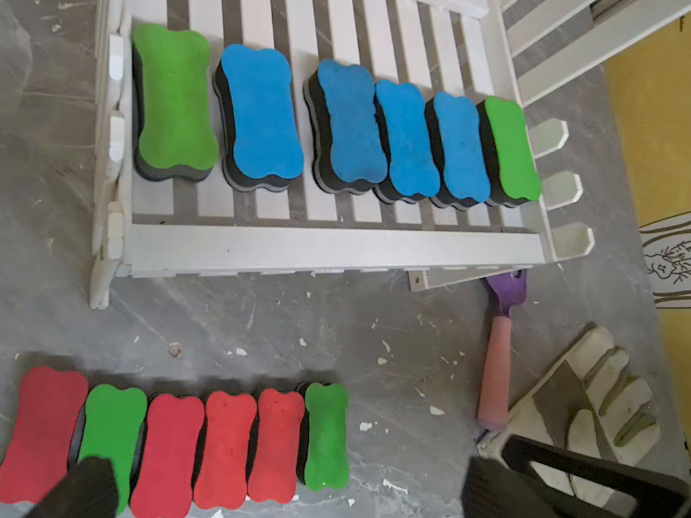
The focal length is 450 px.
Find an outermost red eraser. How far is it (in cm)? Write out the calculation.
Position in the image: (33, 469)
Edges: (13, 430), (70, 445)
Apparent span = √((70 − 13)² + (445 − 430)²) = 59 px
Actual span ≈ 3.4 cm
Distance = focal length × actual span ÷ apparent span = 450 × 3.4 ÷ 59 = 25.9 cm
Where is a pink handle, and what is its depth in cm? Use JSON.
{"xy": [495, 388], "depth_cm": 42.6}
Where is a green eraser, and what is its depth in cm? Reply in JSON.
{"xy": [326, 397], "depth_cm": 35.2}
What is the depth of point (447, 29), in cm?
34.3
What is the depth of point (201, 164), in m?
0.21
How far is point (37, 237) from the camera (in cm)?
31.1
